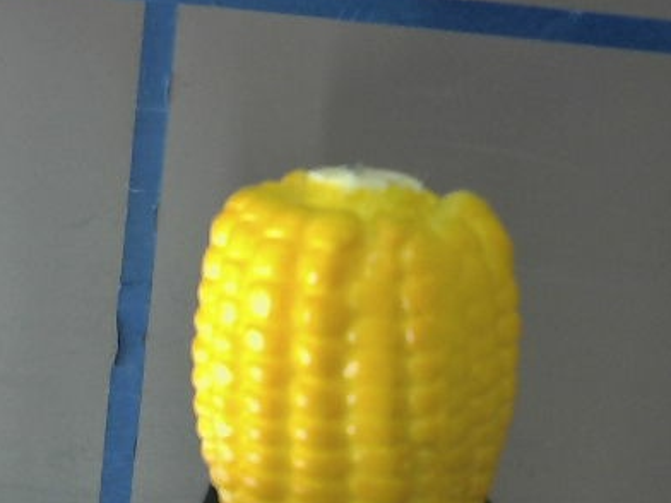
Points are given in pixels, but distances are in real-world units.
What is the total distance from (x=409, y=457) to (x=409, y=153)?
0.141m

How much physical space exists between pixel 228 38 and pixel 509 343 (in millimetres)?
146

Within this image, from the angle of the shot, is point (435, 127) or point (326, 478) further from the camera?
point (435, 127)

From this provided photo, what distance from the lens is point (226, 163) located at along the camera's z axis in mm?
238

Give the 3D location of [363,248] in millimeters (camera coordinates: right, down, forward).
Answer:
(4, 0, 111)

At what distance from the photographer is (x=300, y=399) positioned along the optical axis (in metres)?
0.112

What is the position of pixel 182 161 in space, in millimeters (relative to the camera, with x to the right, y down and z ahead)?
(-47, -27, 238)

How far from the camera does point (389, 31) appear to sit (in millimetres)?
234

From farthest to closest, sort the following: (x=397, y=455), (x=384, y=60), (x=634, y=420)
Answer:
(x=634, y=420)
(x=384, y=60)
(x=397, y=455)

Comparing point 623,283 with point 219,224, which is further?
point 623,283

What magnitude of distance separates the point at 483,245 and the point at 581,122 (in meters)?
0.138

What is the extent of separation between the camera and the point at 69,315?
0.245 metres

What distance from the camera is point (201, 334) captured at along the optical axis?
12.4cm

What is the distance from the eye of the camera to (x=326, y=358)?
4.35 inches

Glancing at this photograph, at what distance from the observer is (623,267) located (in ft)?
0.821

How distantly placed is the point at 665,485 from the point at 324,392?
0.632 feet

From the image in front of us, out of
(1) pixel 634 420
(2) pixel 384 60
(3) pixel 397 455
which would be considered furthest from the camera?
(1) pixel 634 420

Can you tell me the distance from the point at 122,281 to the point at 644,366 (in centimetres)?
16.4

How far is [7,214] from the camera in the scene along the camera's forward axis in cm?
23.8

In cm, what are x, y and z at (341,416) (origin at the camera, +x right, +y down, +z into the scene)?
(0.1, 2.3, 11.2)

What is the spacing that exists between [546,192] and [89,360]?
151 millimetres

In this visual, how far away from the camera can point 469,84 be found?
0.238 m

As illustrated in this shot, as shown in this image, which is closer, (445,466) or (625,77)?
(445,466)
